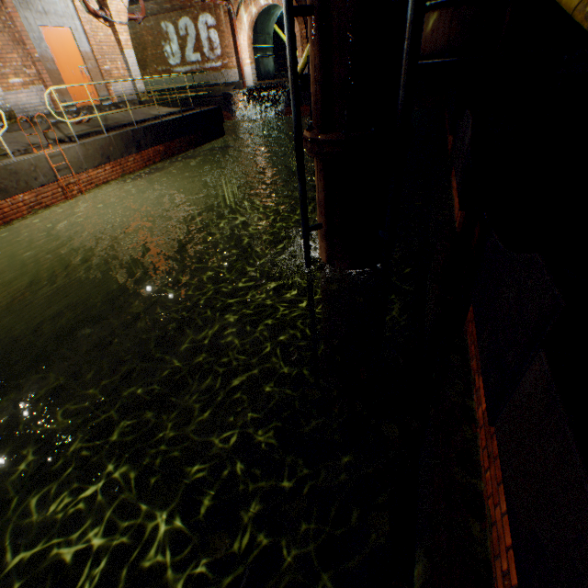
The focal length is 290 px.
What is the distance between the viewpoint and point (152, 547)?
17.2ft

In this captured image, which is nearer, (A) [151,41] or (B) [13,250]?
(B) [13,250]

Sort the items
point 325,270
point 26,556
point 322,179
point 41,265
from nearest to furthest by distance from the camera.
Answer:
point 322,179 < point 325,270 < point 26,556 < point 41,265

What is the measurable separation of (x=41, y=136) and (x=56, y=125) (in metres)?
0.91

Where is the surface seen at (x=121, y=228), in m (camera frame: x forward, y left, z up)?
(9.94, 5.82, 2.22)

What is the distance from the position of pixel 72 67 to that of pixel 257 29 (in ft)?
48.4

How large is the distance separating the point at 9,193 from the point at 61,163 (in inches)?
57.8

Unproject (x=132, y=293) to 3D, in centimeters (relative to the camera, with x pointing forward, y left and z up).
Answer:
(1024, 562, 2)

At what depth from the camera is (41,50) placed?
8.95 m

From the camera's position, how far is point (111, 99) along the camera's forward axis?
36.6ft

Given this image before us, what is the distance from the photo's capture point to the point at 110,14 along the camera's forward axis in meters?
10.5

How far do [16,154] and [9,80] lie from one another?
109 inches

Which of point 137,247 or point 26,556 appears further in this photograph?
point 137,247

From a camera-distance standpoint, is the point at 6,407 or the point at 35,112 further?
the point at 35,112

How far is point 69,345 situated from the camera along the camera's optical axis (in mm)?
8453

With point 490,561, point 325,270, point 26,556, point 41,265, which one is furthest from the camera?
point 41,265

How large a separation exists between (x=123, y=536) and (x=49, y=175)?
8.54 m

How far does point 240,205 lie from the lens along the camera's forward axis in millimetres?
15930

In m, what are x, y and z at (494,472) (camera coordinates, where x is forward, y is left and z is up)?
(1.84, -1.26, -1.12)

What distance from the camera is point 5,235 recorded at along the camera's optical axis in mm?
7086

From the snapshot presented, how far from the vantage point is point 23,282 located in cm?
757

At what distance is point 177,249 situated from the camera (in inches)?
482

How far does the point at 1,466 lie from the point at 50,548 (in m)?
2.25
